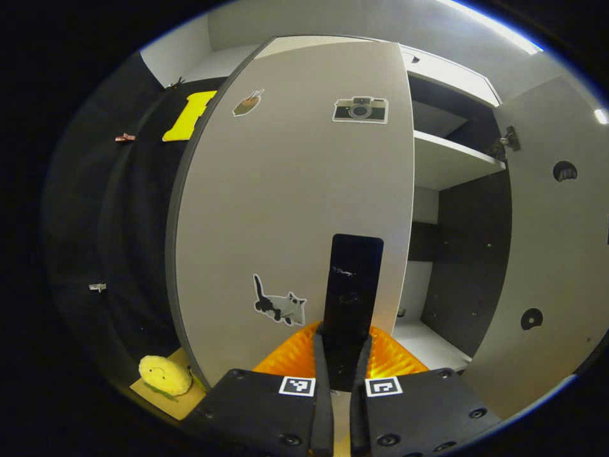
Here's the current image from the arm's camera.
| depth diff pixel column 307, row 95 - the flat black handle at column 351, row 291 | 49mm |
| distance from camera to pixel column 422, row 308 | 427mm |
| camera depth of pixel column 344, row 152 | 161mm |
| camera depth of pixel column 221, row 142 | 170mm |
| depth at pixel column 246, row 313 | 167mm |
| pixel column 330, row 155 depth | 162mm |
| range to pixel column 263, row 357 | 166mm |
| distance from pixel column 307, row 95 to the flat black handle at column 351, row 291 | 206mm |
